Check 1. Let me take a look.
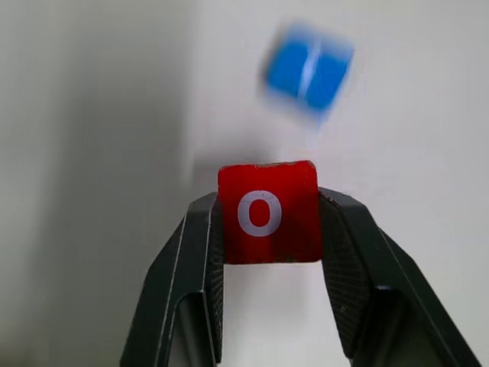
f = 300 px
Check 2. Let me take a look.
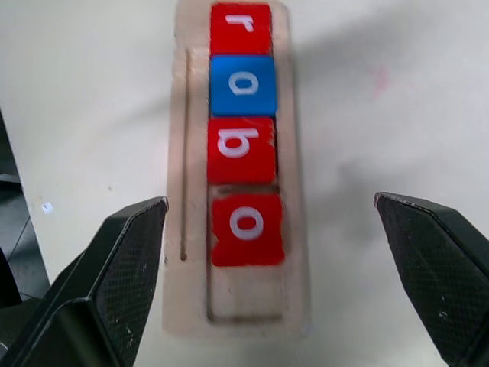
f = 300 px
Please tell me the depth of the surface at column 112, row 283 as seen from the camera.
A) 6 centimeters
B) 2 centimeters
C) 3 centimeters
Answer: A)
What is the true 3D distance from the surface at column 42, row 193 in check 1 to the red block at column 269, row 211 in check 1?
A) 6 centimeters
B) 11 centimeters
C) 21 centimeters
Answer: B)
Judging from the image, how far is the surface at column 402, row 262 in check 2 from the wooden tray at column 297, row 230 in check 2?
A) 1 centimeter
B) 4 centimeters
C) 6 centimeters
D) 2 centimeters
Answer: C)
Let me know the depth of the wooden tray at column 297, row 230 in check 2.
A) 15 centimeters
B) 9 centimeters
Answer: A)
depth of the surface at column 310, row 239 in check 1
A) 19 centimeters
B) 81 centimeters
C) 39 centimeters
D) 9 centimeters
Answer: D)
